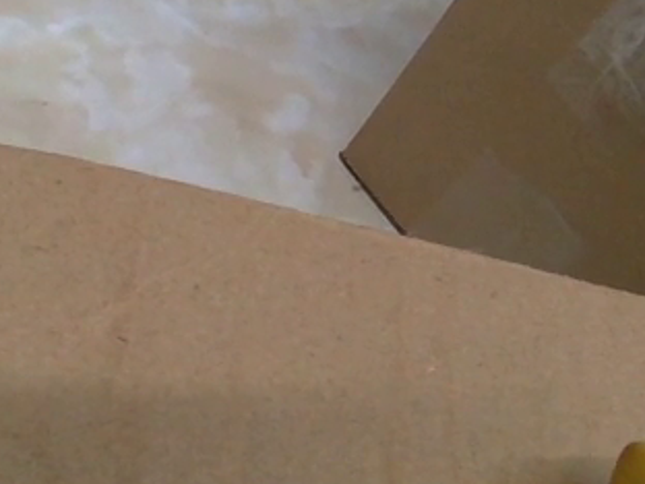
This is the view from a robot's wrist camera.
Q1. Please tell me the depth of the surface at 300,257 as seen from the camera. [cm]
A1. Roughly 9.9cm.

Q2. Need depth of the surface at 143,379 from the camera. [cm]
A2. About 8.4cm from the camera.

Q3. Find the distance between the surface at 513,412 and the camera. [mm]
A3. Somewhere near 101mm.

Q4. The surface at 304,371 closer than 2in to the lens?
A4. Nope

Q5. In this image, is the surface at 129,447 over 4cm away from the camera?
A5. Yep

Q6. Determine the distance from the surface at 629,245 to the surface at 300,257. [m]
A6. I'd say 0.184m.

